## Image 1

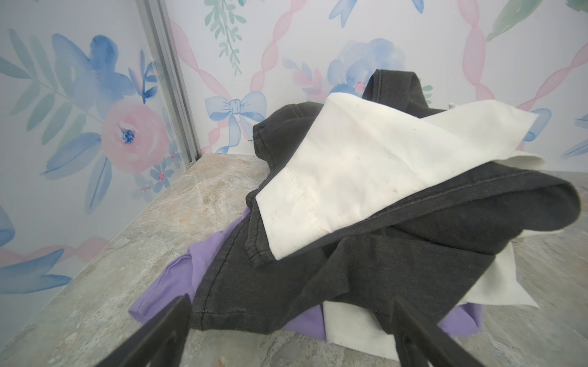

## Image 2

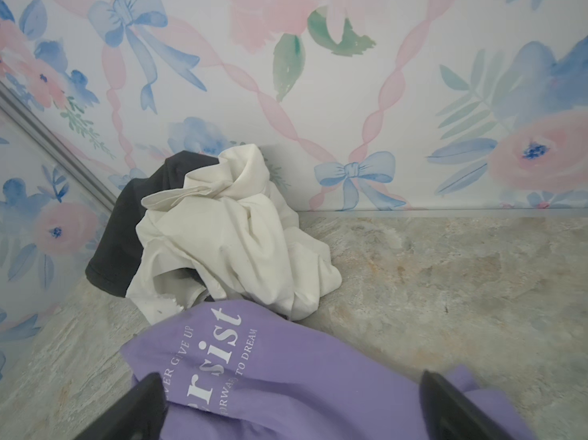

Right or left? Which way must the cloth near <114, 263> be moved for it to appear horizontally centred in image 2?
right
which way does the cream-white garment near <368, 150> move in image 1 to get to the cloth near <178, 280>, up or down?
down
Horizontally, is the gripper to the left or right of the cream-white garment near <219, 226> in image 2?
right
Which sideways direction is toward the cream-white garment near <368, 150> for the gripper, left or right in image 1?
right
